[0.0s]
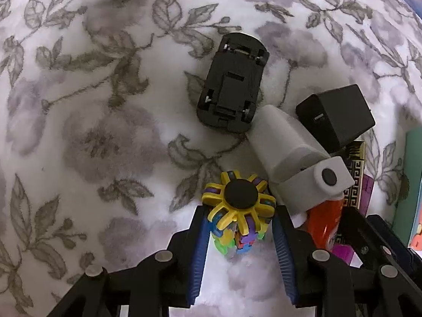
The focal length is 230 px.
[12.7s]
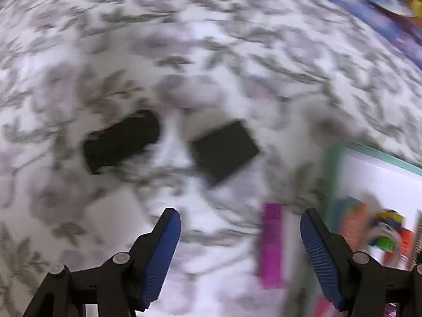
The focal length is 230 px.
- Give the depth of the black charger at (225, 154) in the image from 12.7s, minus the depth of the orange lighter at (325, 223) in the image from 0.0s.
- 5.4 cm.
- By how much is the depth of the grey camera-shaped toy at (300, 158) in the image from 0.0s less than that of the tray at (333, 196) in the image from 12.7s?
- 7.2 cm.
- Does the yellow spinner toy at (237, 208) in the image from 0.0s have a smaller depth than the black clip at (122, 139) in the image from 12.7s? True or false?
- True.
